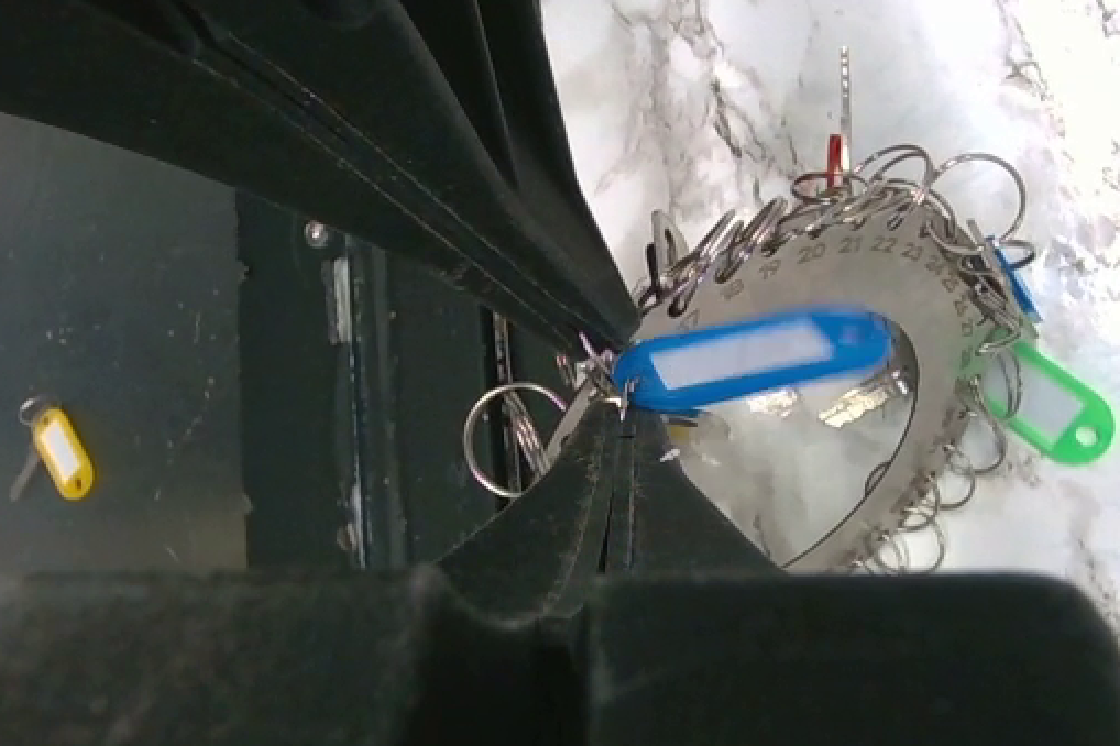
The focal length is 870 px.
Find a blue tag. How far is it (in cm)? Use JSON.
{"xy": [685, 370], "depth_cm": 14.5}
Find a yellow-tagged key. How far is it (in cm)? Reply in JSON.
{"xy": [53, 436], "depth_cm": 41.5}
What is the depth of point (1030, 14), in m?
0.269
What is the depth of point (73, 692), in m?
0.031
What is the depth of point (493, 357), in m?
0.330
